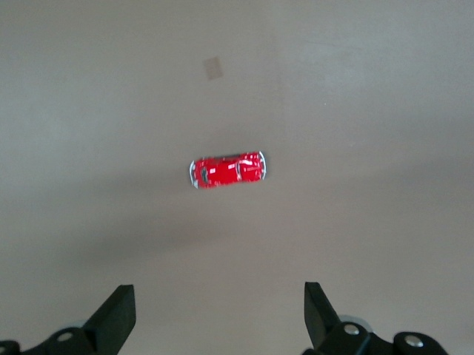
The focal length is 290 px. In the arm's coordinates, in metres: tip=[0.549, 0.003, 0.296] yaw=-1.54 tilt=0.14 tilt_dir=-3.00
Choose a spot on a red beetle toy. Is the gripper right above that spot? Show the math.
Red beetle toy: pixel (227, 169)
Going straight down, the gripper lands at: (229, 181)
Gap right in the picture ≈ -0.002 m
Gap up in the picture ≈ 0.017 m
Picture right, in the arm's axes = (cos(yaw), sin(yaw)) = (cos(-1.54), sin(-1.54)) = (0.031, -1.000)
Picture up, in the arm's axes = (-sin(yaw), cos(yaw)) = (1.000, 0.031)
Move = gap right × picture right + gap up × picture up = -0.002 × (0.031, -1.000) + 0.017 × (1.000, 0.031) = (0.017, 0.003) m
Target = tip + move = (0.549, 0.003) + (0.017, 0.003) = (0.566, 0.006) m
Length of the move = √(0.017² + 0.003²) = 0.017 m
Lined up (within 0.02 m)? 0.017 < 0.02, so yes
